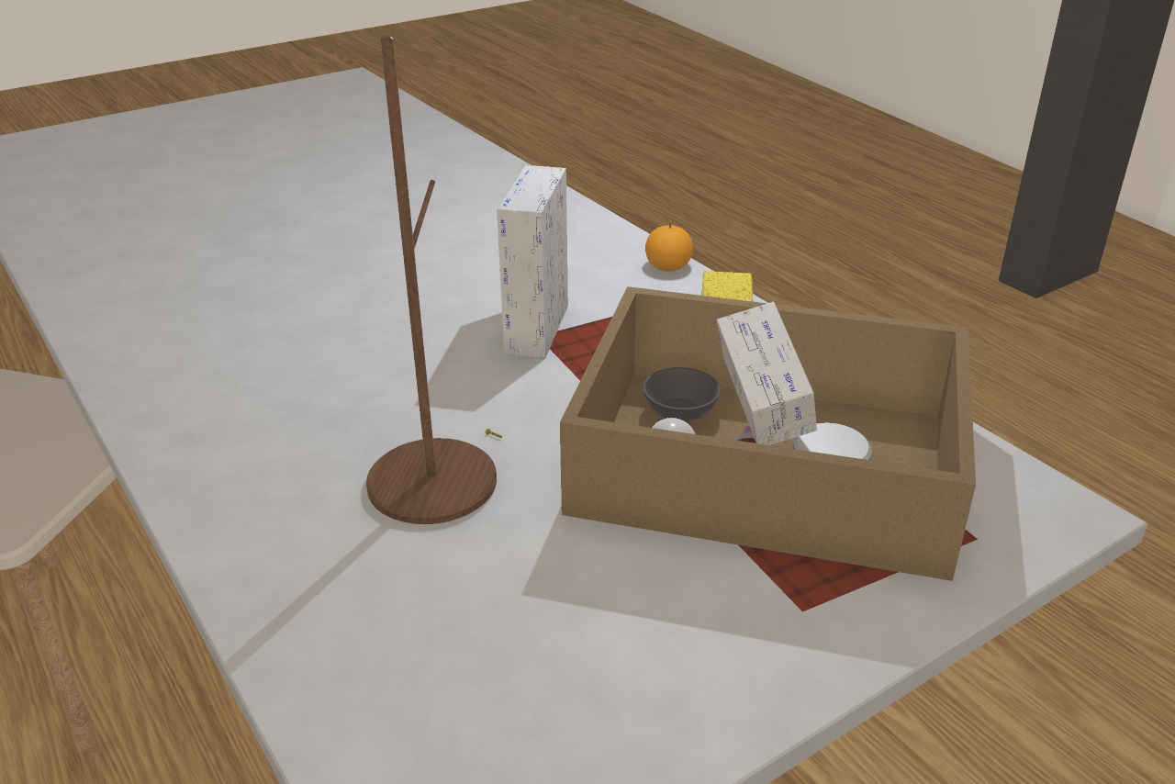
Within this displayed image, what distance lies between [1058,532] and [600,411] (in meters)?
0.497

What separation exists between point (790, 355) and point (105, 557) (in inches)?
66.24

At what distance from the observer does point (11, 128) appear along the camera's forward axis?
4.392 meters

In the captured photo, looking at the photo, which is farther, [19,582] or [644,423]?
[19,582]

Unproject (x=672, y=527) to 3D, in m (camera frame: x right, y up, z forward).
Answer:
(0.088, -0.140, 1.134)

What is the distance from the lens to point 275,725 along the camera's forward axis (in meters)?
0.933

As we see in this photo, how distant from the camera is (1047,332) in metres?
3.010

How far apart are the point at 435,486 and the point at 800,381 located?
1.325ft

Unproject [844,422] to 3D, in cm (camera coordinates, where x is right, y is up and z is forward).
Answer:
(30.4, -3.6, 130.0)

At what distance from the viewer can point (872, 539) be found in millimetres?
1076

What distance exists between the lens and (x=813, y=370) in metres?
1.320

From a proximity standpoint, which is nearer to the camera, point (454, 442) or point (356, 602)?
point (356, 602)

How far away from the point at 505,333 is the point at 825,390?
412 millimetres

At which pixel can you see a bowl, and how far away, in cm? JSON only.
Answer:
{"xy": [681, 393], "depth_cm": 134.0}

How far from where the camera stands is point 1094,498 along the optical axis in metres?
1.184

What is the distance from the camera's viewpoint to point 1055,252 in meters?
3.112

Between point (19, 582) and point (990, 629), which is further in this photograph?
point (19, 582)

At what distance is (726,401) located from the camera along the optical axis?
1.339 metres
